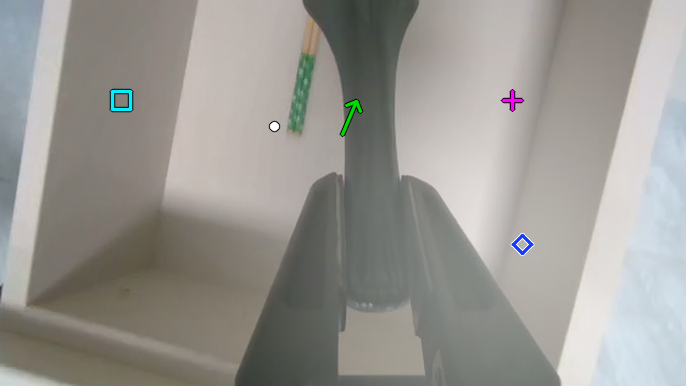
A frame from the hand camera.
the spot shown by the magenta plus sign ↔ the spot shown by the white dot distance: 21.0 cm
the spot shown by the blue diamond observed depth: 32.5 cm
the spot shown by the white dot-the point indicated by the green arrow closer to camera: The point indicated by the green arrow
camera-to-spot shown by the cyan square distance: 31.4 cm
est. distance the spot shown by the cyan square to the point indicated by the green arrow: 25.8 cm
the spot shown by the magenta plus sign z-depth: 33.8 cm
